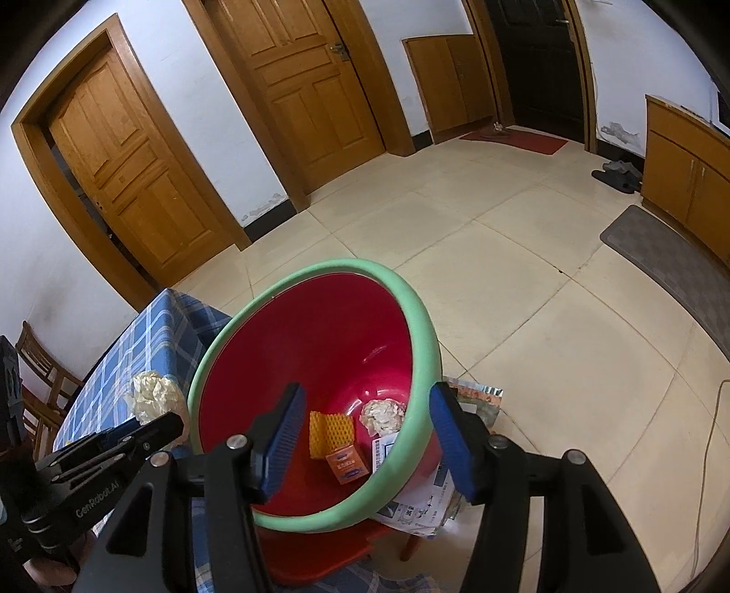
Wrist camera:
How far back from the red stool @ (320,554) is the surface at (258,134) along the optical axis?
Close to 108 centimeters.
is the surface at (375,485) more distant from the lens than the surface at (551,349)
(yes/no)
no
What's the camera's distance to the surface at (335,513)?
It's roughly 14 centimeters from the lens.
